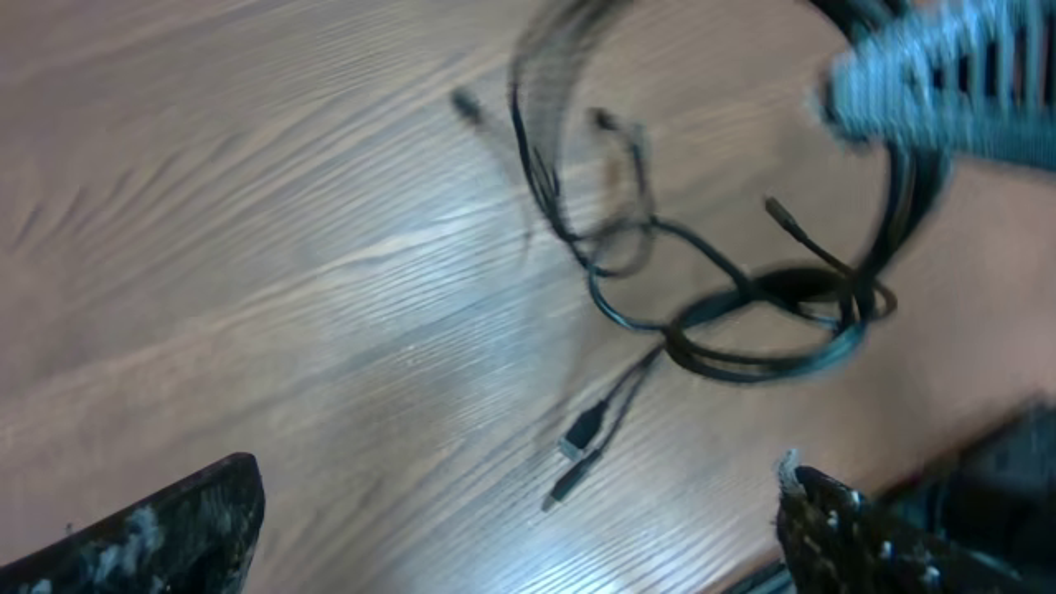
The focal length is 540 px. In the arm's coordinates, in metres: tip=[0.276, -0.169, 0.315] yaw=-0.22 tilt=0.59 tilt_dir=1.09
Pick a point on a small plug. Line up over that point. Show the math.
Small plug: pixel (581, 434)
Spot straight below the gripper: (456, 387)
Gap right in the picture ≈ 0.099 m
Gap up in the picture ≈ -0.038 m
Picture right, in the arm's axes = (cos(yaw), sin(yaw)) = (cos(-0.22), sin(-0.22)) = (0.976, -0.218)
Picture up, in the arm's axes = (-sin(yaw), cos(yaw)) = (0.218, 0.976)
Move = gap right · picture right + gap up · picture up = 0.099 · (0.976, -0.218) + (-0.038) · (0.218, 0.976) = (0.088, -0.059) m
Target = tip + move = (0.276, -0.169) + (0.088, -0.059) = (0.364, -0.228) m
Distance to move = √(0.088² + (-0.059)²) = 0.106 m
Lined up already (within 0.02 m)? 0.106 ≥ 0.02, so no
